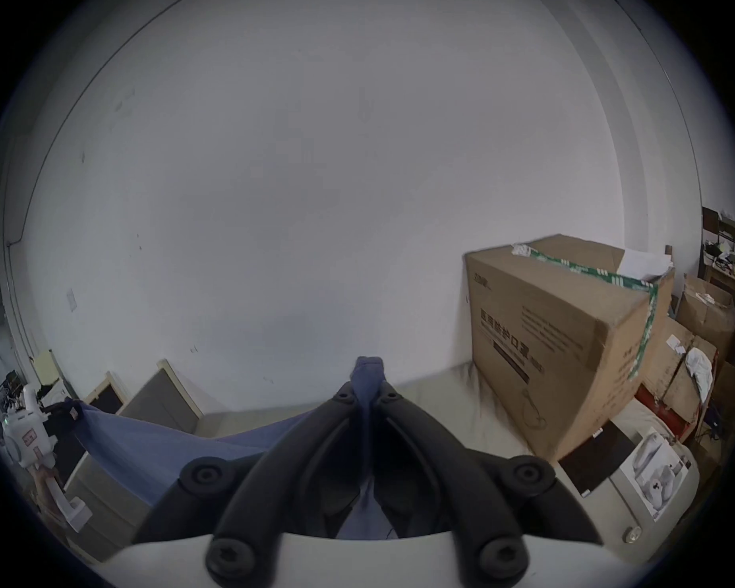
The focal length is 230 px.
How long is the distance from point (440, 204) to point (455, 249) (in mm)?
169

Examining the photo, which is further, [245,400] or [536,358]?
[245,400]

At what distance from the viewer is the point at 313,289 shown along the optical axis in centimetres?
78.5

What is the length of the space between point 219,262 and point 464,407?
1.060 meters

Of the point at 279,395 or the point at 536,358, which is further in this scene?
the point at 279,395

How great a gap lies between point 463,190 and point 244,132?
2.626 ft

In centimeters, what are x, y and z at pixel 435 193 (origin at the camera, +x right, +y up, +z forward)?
(23.2, 33.9, 69.6)

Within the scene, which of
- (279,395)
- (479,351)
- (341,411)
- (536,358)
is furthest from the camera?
(279,395)

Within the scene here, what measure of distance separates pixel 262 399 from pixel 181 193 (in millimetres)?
975

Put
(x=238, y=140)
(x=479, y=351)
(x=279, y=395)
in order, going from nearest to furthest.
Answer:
(x=238, y=140), (x=479, y=351), (x=279, y=395)

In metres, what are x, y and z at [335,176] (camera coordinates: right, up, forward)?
(-0.102, 0.380, 0.666)

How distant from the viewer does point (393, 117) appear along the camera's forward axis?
1.976 feet

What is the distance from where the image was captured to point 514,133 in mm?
603

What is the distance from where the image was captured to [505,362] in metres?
0.626

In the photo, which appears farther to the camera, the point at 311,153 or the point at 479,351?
the point at 479,351

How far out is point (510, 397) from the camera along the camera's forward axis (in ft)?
1.979

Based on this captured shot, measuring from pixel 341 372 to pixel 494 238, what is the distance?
802mm

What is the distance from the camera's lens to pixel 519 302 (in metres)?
0.506

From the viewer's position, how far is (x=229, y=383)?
2.949ft

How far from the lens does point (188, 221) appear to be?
664 mm

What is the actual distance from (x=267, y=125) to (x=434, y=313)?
926mm

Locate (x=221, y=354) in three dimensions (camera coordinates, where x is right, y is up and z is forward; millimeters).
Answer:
(-648, -270, 847)

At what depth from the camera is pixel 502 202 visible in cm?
70.0
